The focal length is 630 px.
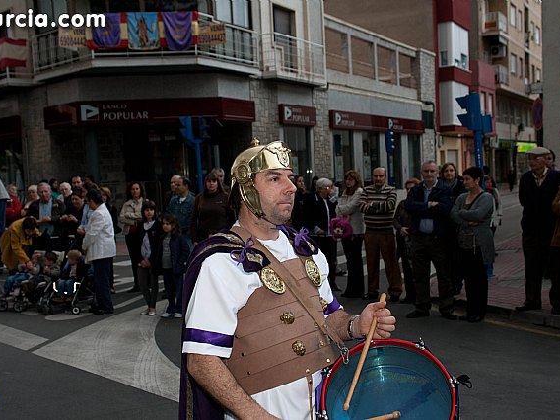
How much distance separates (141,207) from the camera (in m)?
9.54

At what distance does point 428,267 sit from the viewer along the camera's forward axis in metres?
7.84

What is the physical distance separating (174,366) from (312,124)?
18995 millimetres

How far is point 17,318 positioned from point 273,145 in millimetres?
7068

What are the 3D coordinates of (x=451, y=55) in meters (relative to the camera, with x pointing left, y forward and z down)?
(-10.06, 36.94, -9.08)

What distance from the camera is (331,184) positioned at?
10.2m

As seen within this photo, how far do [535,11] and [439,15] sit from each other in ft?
74.5

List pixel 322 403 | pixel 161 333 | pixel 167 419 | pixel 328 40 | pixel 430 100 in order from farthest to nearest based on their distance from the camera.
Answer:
pixel 430 100
pixel 328 40
pixel 161 333
pixel 167 419
pixel 322 403

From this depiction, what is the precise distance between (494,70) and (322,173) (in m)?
25.0

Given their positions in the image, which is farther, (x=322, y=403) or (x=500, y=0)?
(x=500, y=0)

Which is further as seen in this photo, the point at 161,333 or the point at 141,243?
the point at 141,243

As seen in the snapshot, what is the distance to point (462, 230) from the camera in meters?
7.67

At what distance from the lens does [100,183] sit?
20274mm

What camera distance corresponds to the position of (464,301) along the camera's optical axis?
27.8ft

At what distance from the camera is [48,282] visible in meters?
9.01

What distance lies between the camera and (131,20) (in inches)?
737

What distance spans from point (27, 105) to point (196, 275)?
842 inches

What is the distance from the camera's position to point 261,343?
2.32 meters

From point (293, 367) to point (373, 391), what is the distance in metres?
0.31

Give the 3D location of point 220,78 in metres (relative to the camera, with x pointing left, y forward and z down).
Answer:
(1.92, 20.09, -4.23)

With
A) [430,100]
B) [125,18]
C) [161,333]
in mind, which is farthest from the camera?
[430,100]

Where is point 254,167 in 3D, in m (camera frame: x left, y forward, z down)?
(0.10, 2.46, -0.17)

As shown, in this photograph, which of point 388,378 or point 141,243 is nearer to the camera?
point 388,378
